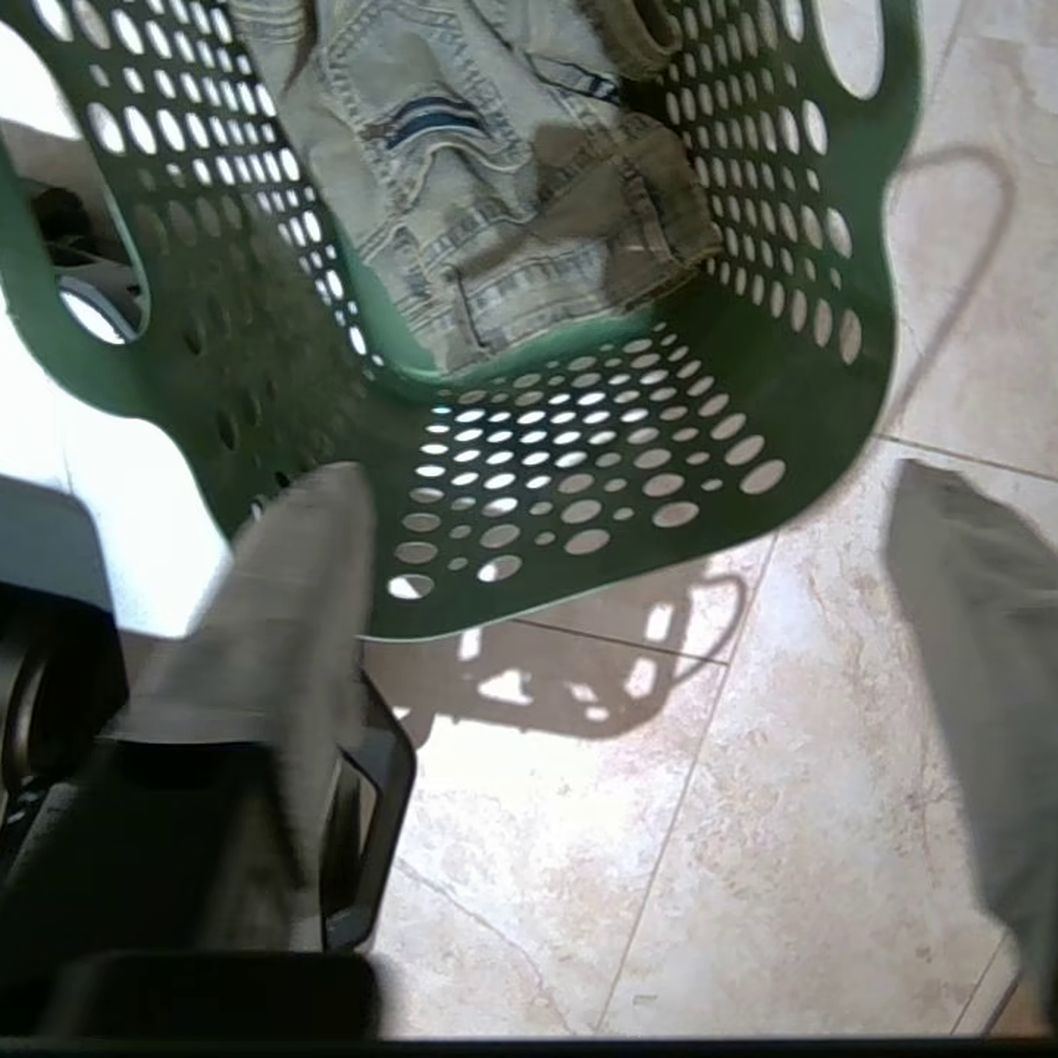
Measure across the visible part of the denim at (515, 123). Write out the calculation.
Physical span ~ 22.8 cm
Endpoints: (322, 195), (660, 71)
Span in the image = sqrt((660 - 322)**2 + (195 - 71)**2) = 360 px
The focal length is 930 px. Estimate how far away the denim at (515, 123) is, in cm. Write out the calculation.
Depth = focal length * physical span / span in the image = 930 * 22.8 / 360 = 58.9 cm
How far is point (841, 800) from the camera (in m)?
0.831
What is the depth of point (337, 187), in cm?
60.1
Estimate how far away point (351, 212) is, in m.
0.608
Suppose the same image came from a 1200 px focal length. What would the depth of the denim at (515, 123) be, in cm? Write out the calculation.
Depth = focal length * physical span / span in the image = 1200 * 22.8 / 360 = 76.0 cm
